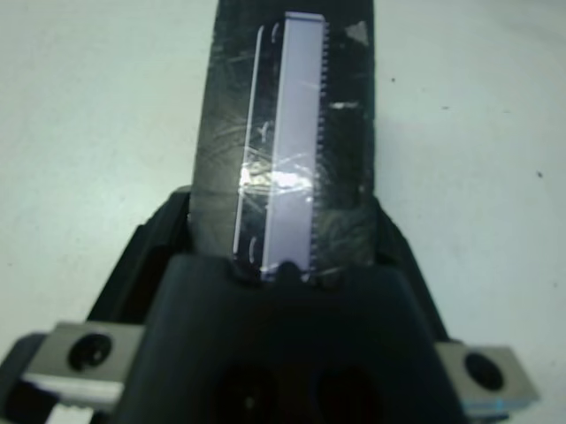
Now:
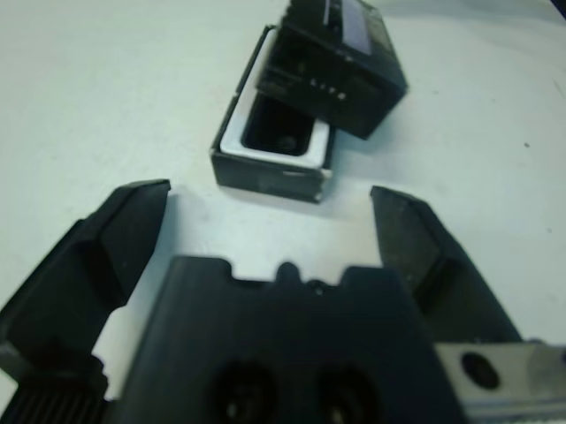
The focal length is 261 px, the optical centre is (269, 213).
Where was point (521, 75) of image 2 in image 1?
[542, 55]
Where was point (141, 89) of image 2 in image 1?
[58, 121]
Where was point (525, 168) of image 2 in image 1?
[549, 195]
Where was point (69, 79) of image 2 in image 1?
out of view
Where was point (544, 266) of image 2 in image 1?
[560, 319]
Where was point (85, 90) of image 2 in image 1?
out of view
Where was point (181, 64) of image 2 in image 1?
[111, 64]
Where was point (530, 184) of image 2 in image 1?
[553, 217]
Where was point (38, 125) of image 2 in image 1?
out of view
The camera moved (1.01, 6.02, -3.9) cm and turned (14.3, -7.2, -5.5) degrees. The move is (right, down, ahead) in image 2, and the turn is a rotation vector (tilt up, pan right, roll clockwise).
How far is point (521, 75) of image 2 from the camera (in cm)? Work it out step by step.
Match in image 1: (542, 55)
Lens distortion: too large to triangulate
Depth ≈ 18.9 cm
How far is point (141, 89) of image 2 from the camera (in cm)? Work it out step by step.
Match in image 1: (58, 121)
Lens distortion: small
With the camera's turn undone = (58, 121) rotated by (-14.3, 7.2, 5.5) degrees = (123, 179)
Shift in y = 179 − 89 = 90 px
Pixels from centre = 179 − 213 = -34 px
Depth = (focal length × move down − pixels from centre × move ahead) ÷ shift = (261 × 6.02 − (-34) × (-3.9)) ÷ 90 = (1571.22 − 132.6) ÷ 90 = 1438.62 ÷ 90 = 16.0 cm
